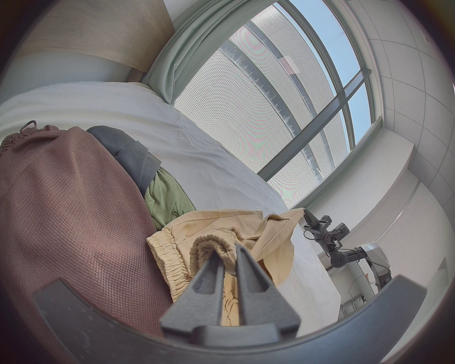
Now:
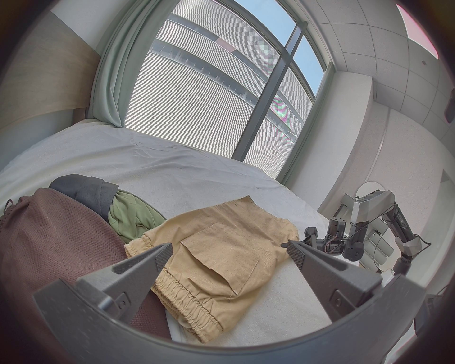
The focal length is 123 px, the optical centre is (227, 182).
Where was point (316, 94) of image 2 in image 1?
[356, 143]
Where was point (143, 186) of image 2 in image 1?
[180, 172]
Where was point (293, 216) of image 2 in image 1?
[298, 253]
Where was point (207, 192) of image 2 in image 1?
[234, 201]
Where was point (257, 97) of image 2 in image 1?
[301, 127]
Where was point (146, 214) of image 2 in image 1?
[184, 204]
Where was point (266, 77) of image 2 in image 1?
[315, 110]
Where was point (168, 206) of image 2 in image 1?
[199, 201]
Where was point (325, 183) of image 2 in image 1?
hidden
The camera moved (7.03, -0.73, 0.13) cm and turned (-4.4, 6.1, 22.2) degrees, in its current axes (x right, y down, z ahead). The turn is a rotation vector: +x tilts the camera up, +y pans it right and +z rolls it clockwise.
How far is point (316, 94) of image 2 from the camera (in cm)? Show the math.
Same point in image 1: (356, 143)
Lens distortion: too large to triangulate
Estimated depth ≈ 163.0 cm
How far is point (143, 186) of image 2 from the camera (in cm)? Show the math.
Same point in image 1: (180, 172)
Lens distortion: too large to triangulate
Estimated depth ≈ 29.6 cm
